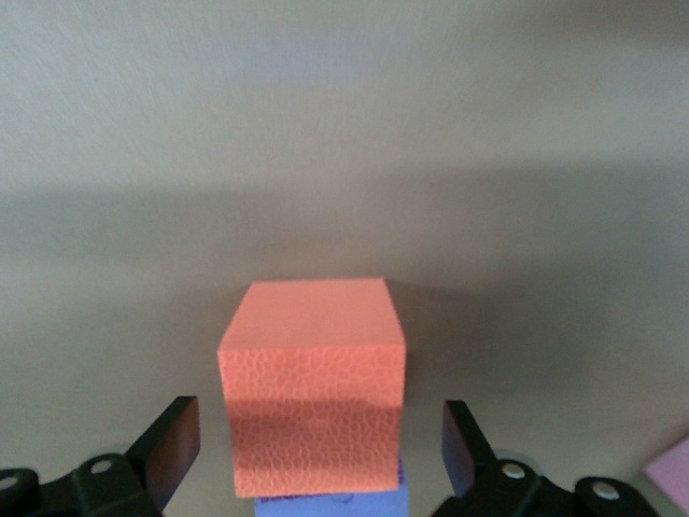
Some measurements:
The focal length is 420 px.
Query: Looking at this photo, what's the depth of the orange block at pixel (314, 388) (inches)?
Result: 5.0 in
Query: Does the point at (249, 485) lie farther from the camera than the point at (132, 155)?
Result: no
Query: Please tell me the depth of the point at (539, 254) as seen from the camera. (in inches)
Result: 7.2 in
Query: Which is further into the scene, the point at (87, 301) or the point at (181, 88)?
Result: the point at (87, 301)
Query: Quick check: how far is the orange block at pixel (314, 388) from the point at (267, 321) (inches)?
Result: 1.1 in
